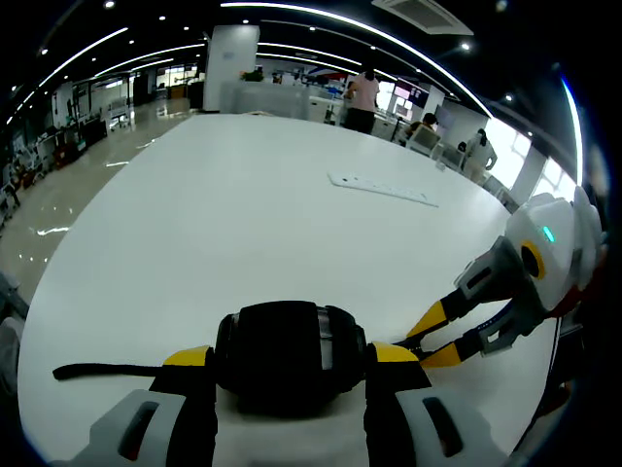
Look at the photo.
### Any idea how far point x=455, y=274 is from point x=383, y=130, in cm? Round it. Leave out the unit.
358

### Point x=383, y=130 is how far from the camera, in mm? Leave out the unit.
2941

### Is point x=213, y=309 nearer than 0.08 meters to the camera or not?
nope

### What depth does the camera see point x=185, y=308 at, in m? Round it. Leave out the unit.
0.15

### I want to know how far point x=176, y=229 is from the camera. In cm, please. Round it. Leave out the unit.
21

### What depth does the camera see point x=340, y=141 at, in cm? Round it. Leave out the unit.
60

